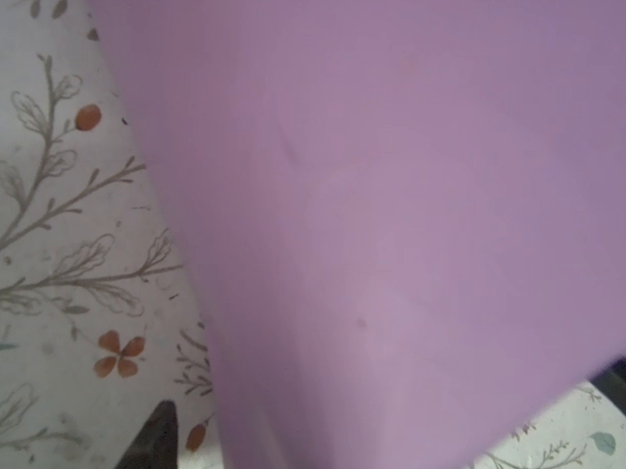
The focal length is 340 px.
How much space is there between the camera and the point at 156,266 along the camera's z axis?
0.326 feet

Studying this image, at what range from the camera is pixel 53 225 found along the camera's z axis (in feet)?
0.276

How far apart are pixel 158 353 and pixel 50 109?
0.073 m

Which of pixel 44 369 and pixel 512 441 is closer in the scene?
pixel 44 369

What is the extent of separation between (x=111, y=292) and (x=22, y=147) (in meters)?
0.044

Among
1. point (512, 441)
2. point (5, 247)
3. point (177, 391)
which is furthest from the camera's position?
point (512, 441)

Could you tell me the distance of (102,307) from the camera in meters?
0.091

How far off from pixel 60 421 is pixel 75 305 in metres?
0.030

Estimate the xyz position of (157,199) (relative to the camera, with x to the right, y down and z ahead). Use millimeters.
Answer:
(-48, -10, 99)

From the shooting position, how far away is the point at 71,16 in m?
0.084

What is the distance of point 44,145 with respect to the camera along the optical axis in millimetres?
82

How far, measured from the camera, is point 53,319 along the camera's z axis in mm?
85

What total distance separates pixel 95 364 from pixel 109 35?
89 millimetres

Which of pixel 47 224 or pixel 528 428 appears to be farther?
pixel 528 428

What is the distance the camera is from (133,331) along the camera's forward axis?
0.096 metres

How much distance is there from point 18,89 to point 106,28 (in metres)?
0.029

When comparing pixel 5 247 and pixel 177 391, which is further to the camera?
pixel 177 391

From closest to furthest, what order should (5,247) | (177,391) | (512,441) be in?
(5,247) → (177,391) → (512,441)

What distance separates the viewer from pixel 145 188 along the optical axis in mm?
97

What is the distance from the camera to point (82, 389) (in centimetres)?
8.9

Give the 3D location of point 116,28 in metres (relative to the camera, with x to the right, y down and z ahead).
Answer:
(-0.056, -0.056, 0.089)

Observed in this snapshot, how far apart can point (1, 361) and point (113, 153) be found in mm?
60

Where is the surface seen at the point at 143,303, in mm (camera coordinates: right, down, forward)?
(-51, 20, 97)
